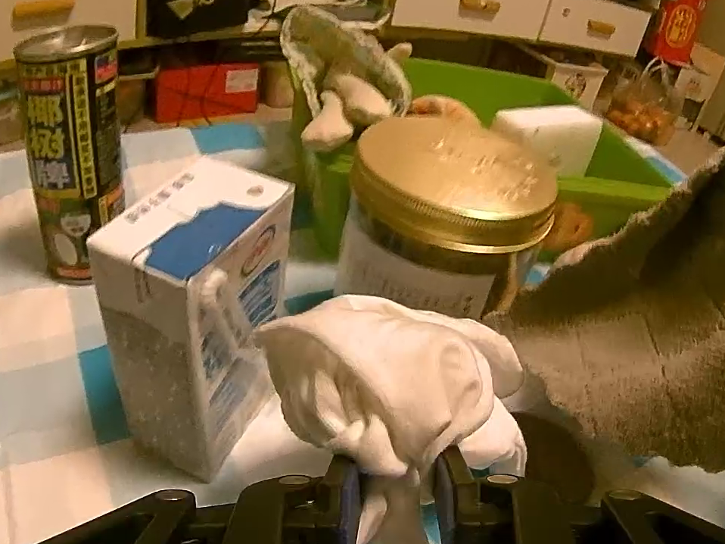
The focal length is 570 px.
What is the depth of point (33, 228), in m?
0.29
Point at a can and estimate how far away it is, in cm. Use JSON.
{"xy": [69, 67], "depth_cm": 19.4}
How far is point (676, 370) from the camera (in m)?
0.18
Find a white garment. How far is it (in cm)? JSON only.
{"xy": [380, 382], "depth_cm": 13.0}
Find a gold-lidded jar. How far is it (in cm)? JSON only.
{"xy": [451, 207], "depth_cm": 18.4}
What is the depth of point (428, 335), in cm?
14.1
